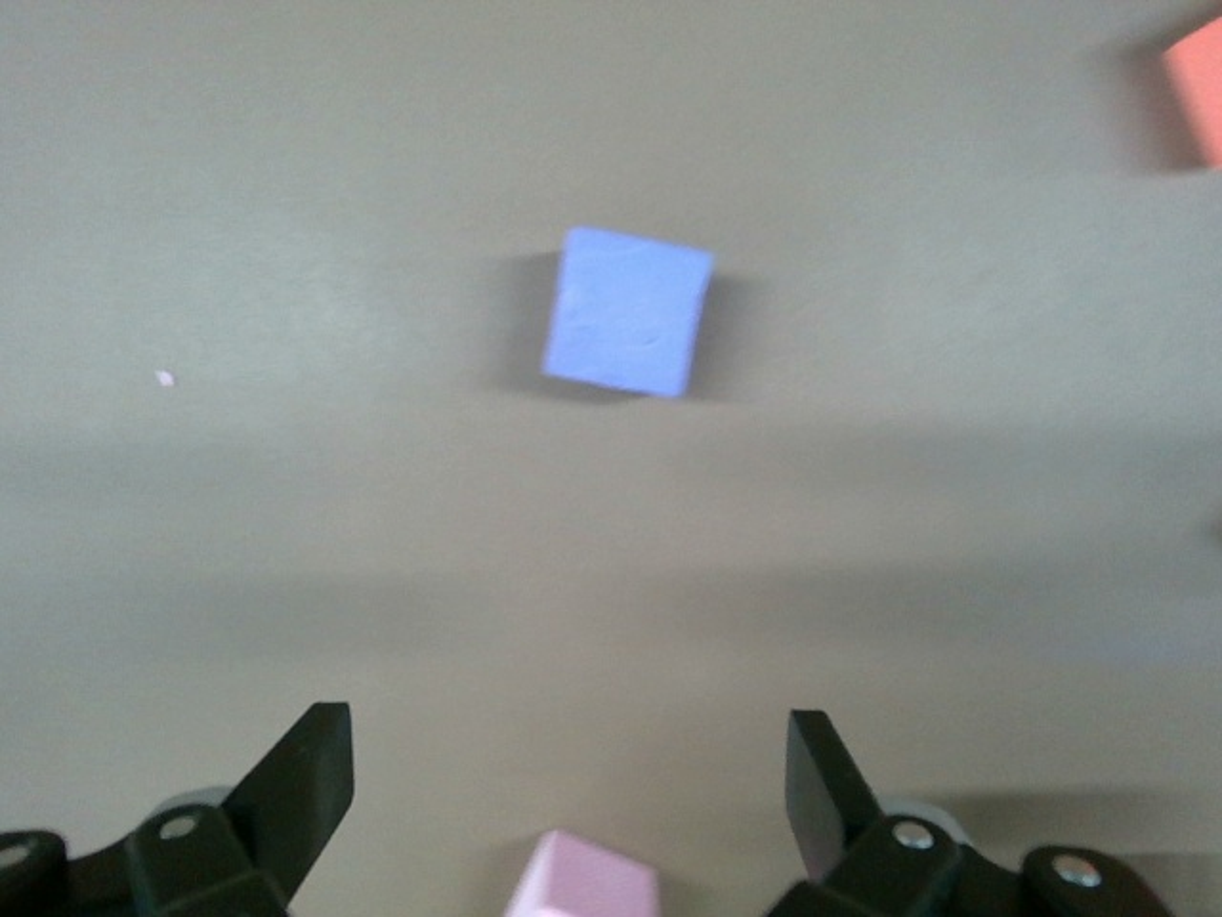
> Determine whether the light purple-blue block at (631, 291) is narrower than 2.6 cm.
No.
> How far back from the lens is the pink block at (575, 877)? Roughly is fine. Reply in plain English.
The depth of the pink block at (575, 877) is 37 cm.
